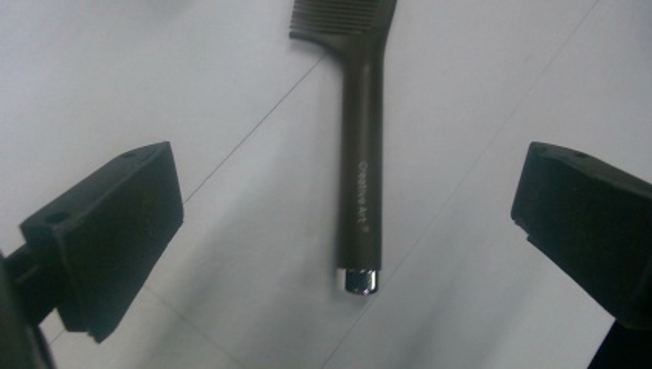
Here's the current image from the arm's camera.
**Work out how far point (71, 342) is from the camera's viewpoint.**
13.3cm

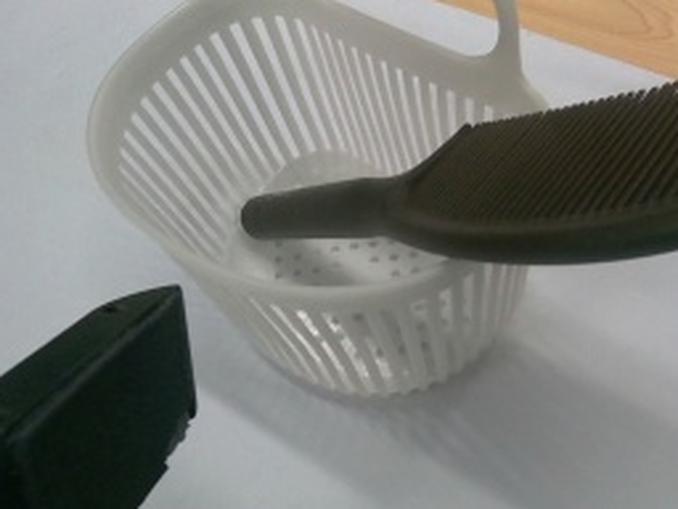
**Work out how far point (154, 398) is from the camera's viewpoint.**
8.3cm

